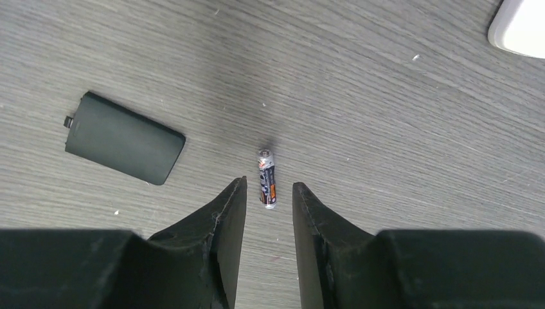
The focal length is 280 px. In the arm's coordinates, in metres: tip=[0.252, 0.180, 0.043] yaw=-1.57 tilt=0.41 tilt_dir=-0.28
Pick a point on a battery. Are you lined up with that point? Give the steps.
Battery: pixel (265, 157)
Spot straight below the gripper: (263, 160)
Error right in the picture ≈ 0.002 m
Error up in the picture ≈ 0.001 m
Picture right, in the arm's axes = (cos(yaw), sin(yaw)) = (cos(-1.57), sin(-1.57)) = (0.001, -1.000)
Picture up, in the arm's axes = (-sin(yaw), cos(yaw)) = (1.000, 0.001)
Move = error right * picture right + error up * picture up = 0.002 * (0.001, -1.000) + 0.001 * (1.000, 0.001) = (0.001, -0.002) m
Goal = tip + move = (0.252, 0.180) + (0.001, -0.002) = (0.253, 0.178) m
Length of the move = sqrt(0.001^2 + (-0.002)^2) = 0.002 m
Lined up (within 0.02 m)? 0.002 < 0.02, so yes
